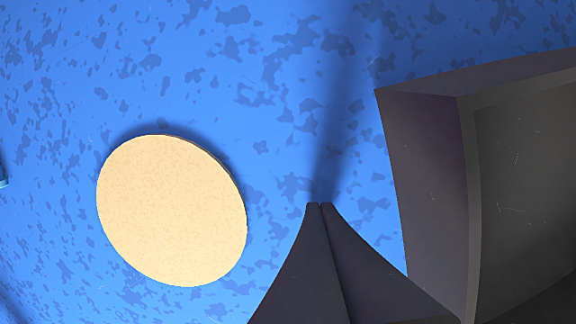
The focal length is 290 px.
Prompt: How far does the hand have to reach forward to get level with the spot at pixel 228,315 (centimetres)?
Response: 0.6cm

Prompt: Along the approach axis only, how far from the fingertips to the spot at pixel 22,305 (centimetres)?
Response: 0.8cm

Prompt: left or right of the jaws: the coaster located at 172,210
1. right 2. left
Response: 2

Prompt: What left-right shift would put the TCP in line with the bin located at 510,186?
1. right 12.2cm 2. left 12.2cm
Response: 1

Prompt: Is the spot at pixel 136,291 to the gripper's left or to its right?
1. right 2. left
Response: 2

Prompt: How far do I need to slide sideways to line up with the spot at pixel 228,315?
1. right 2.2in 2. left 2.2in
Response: 2

